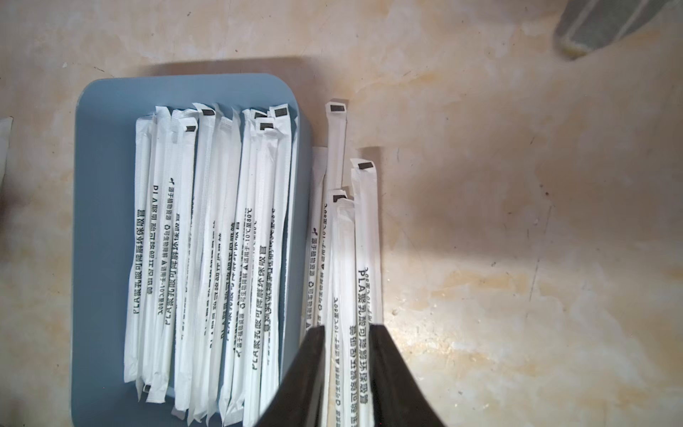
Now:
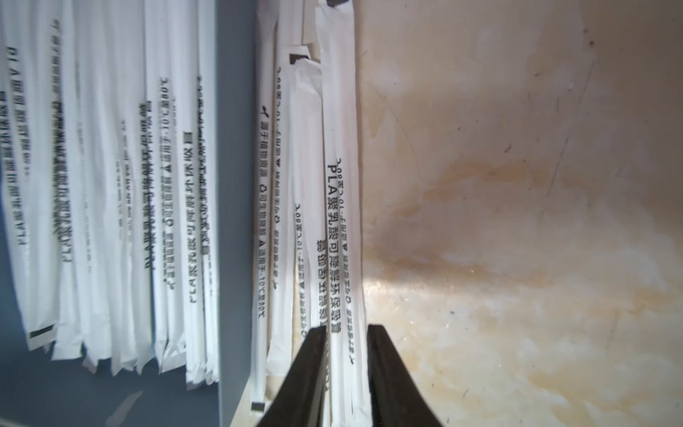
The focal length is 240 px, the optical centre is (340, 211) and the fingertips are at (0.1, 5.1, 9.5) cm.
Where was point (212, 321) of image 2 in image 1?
[266, 386]
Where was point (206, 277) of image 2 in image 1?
[265, 349]
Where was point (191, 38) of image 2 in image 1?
[271, 184]
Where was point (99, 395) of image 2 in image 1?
out of view
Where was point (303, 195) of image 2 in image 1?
[340, 291]
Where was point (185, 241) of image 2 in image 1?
[253, 321]
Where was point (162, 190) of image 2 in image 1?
[240, 282]
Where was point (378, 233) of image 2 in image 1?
[396, 322]
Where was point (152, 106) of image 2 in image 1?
[239, 226]
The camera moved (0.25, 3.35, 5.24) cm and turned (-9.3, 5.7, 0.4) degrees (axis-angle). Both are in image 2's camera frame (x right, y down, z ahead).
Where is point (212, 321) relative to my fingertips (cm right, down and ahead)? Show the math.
Match in image 1: (266, 386)
Lens distortion: small
Corrected for the turn = (266, 386) rotated by (9.3, -5.7, -0.4) degrees = (249, 337)
Disparity in x = 249 - 212 = 37 px
Pixels from centre = 249 - 340 = -91 px
Depth = (focal length × move right - pixels from centre × move ahead) / disparity = (240 × 0.25 - (-91) × 5.24) / 37 = (60 - (-476.84)) / 37 = 536.84 / 37 = 14.5 cm
Right of the camera ≈ -7.8 cm
Down from the camera ≈ 6.2 cm
Offset = (right, down, depth) - fingertips = (-7.8, 6.2, 14.5) - (0.1, 5.1, 9.5) = (-7.9, 1.1, 5.0) cm
If I closed now, would that point be between the fingertips? no
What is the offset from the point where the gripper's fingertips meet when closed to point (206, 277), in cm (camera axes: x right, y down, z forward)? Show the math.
Match in image 1: (265, 349)
Lens distortion: small
Corrected for the turn = (265, 349) rotated by (9.3, -5.7, -0.4) degrees = (246, 305)
Disparity in x = 246 - 206 = 40 px
Pixels from centre = 246 - 340 = -94 px
Depth = (focal length × move right - pixels from centre × move ahead) / disparity = (240 × 0.25 - (-94) × 5.24) / 40 = (60 - (-492.56)) / 40 = 552.56 / 40 = 13.8 cm
Right of the camera ≈ -7.7 cm
Down from the camera ≈ 3.5 cm
Offset = (right, down, depth) - fingertips = (-7.7, 3.5, 13.8) - (0.1, 5.1, 9.5) = (-7.8, -1.6, 4.3) cm
If I closed now, would that point be between the fingertips? no
